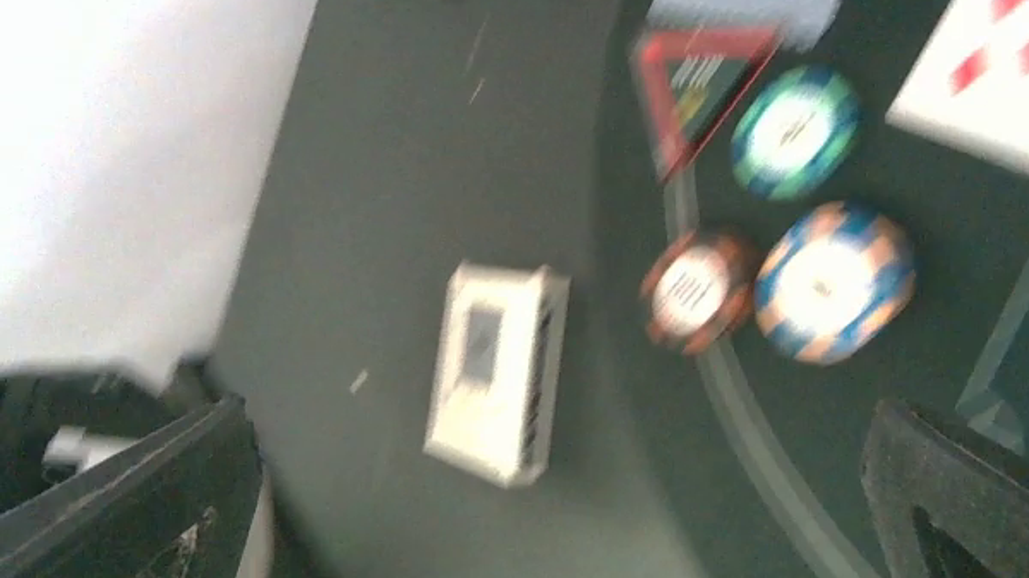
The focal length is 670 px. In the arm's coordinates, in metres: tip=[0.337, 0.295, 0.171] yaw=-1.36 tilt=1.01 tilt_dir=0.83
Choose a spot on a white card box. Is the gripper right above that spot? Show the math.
White card box: at (493, 398)
Where the gripper would land: (906, 424)
Offset right in the image ~ -0.174 m
Offset up in the image ~ 0.011 m
Image right, in the arm's axes = (cos(yaw), sin(yaw)) = (cos(-1.36), sin(-1.36)) = (0.209, -0.978)
Image up, in the arm's axes = (-sin(yaw), cos(yaw)) = (0.978, 0.209)
Move = offset right * image right + offset up * image up = -0.174 * (0.209, -0.978) + 0.011 * (0.978, 0.209) = (-0.026, 0.172) m
Goal = tip + move = (0.337, 0.295) + (-0.026, 0.172) = (0.311, 0.467) m
Length of the move = sqrt((-0.026)**2 + 0.172**2) = 0.174 m
Lined up (within 0.02 m)? 0.174 >= 0.02, so no
